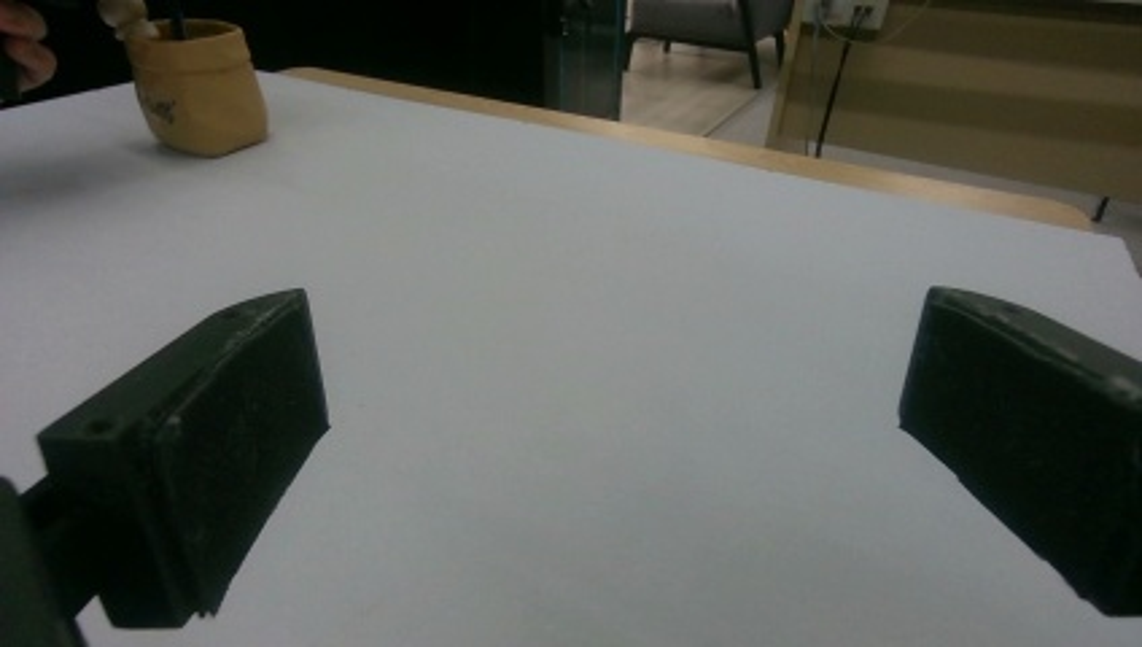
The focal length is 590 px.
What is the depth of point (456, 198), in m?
0.37
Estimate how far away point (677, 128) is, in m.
2.67
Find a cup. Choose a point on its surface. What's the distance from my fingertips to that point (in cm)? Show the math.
Where the fingertips would meet: pixel (616, 357), depth ≈ 11.2 cm
Cup: pixel (203, 82), depth ≈ 38.9 cm
Ahead = object depth - fingertip depth = 38.9 - 11.2 = 27.7 cm
Right of the fingertips ≈ -25.5 cm
Down from the fingertips ≈ -16.8 cm
Distance = √(ahead² + right² + down²) = √(27.7² + (-25.5)² + (-16.8)²) = 41.2 cm
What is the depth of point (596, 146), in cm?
44.0
